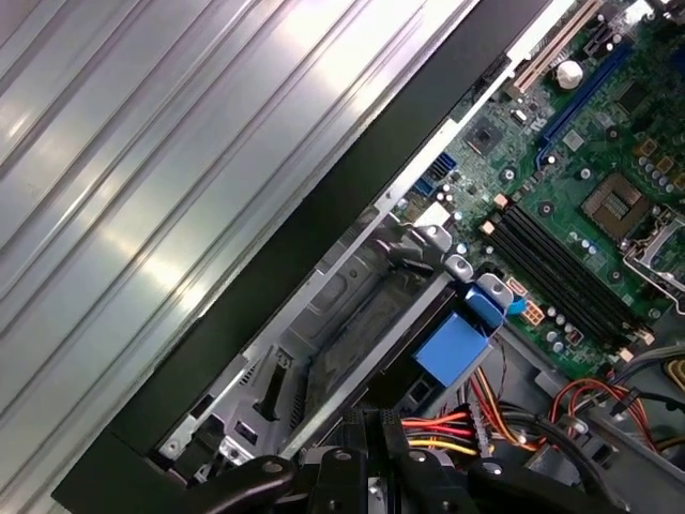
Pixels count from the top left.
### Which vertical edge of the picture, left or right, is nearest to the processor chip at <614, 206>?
right

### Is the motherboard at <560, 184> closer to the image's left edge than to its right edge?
no

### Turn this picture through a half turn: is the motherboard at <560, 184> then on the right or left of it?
left

